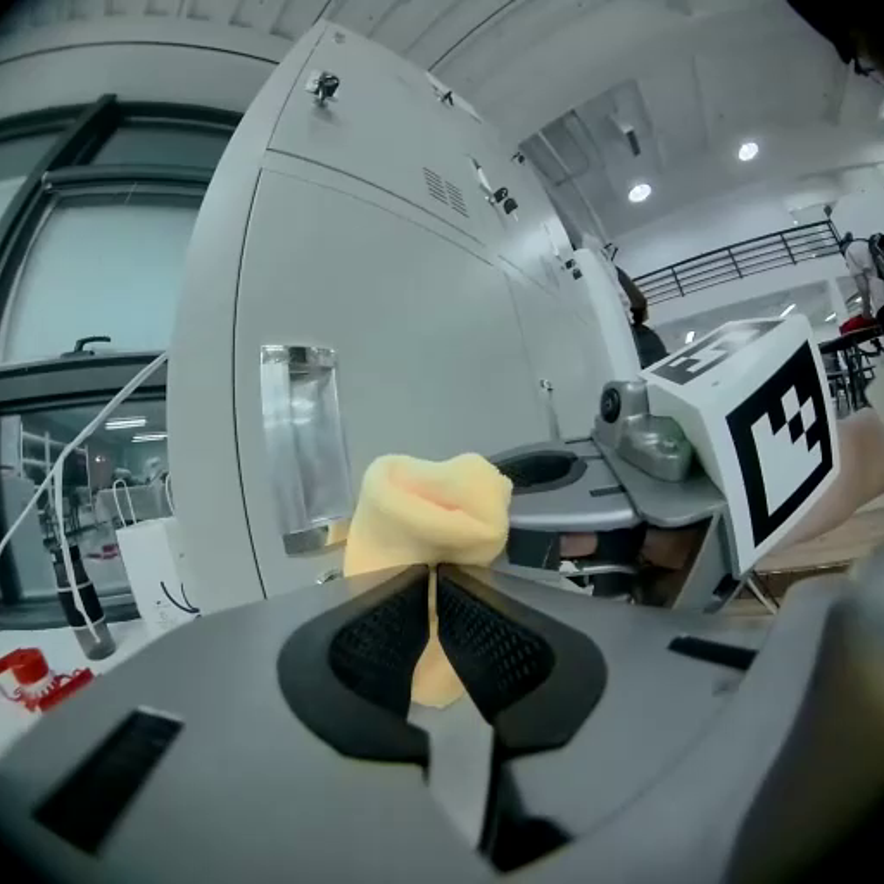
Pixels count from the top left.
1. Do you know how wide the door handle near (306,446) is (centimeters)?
approximately 4.2 centimeters
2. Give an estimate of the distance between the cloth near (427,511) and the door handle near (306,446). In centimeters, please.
approximately 8.4 centimeters
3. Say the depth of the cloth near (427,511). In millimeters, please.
approximately 80 millimeters
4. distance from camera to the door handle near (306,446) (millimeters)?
approximately 129 millimeters
